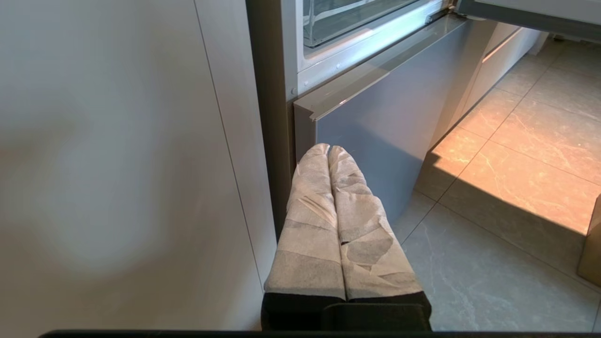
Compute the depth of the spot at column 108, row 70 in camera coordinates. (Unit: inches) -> 10.9 inches, roughly.
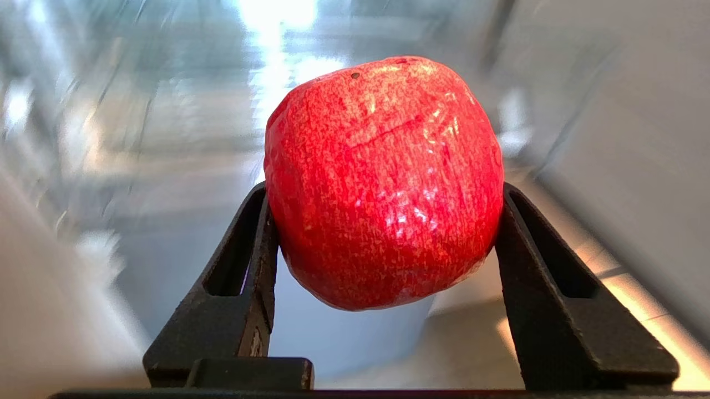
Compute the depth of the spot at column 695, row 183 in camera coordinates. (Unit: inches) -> 10.3 inches, roughly.
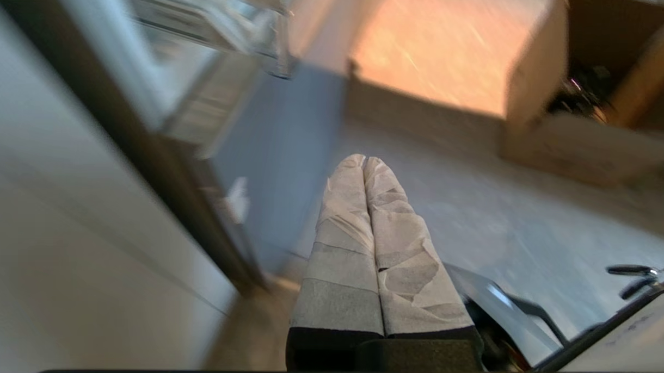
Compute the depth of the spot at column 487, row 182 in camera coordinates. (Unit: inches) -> 50.0 inches, roughly.
